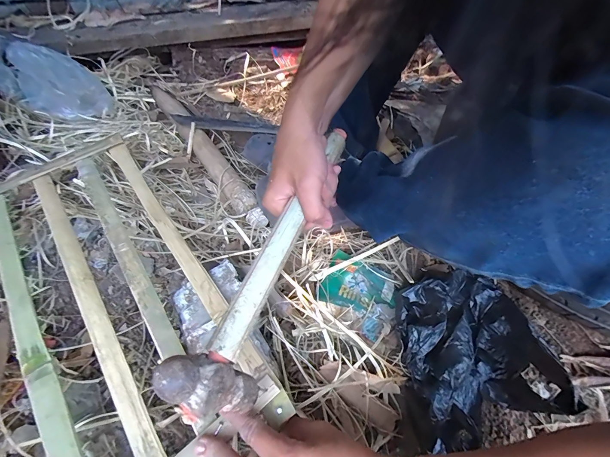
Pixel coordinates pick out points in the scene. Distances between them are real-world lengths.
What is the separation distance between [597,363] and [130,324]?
626 millimetres

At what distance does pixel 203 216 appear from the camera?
537mm

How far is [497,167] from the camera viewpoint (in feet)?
0.58

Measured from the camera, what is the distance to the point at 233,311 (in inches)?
8.91

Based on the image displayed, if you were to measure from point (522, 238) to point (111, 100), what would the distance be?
86.0 cm

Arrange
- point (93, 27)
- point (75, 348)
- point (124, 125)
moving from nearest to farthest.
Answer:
point (75, 348) → point (124, 125) → point (93, 27)

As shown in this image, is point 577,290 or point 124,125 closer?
point 577,290

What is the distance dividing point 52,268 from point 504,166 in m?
0.59

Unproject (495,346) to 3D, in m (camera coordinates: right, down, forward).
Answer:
(0.240, 0.150, 0.375)

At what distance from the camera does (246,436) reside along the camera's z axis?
0.818ft

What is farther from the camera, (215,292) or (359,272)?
(359,272)

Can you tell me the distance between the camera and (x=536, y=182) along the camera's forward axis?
156 millimetres

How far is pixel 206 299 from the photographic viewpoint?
0.34 m

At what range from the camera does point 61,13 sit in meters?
0.81

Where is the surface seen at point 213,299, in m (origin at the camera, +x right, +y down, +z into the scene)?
(-0.106, 0.082, 0.342)

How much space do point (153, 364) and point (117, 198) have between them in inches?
11.20

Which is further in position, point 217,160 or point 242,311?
point 217,160

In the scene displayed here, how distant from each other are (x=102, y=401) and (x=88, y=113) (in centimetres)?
58.1

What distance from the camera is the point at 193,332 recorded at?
330 millimetres

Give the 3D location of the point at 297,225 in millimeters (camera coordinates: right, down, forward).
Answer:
(-7, -3, 270)

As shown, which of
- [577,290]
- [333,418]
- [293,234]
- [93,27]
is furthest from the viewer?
[93,27]

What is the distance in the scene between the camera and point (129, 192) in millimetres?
507

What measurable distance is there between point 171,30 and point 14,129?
17.59 inches
